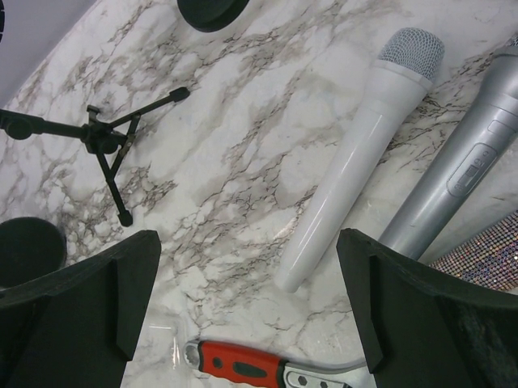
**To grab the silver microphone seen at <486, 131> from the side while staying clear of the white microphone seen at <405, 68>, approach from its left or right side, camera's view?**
right

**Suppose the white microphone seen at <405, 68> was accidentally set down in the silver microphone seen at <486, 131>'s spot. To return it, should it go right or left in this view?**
left

